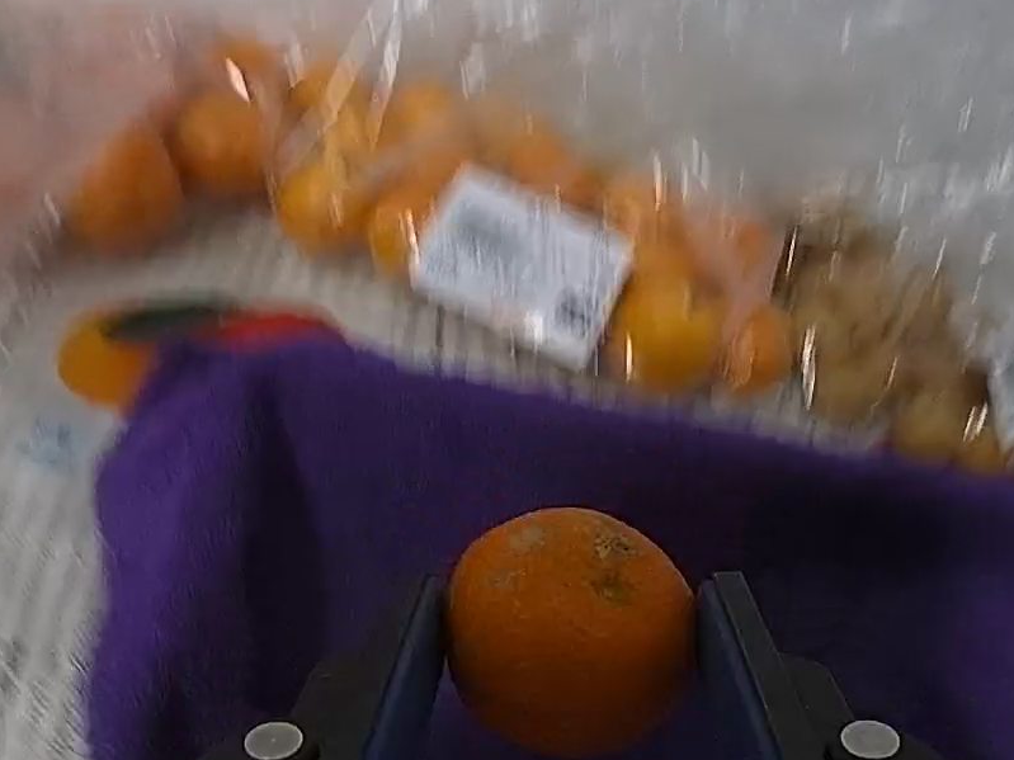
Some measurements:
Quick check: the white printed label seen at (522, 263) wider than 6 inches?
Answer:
No
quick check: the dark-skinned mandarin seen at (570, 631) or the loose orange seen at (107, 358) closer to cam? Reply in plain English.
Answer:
Looks like the dark-skinned mandarin.
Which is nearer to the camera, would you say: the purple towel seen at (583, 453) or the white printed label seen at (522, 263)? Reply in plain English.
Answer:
I'd say the purple towel.
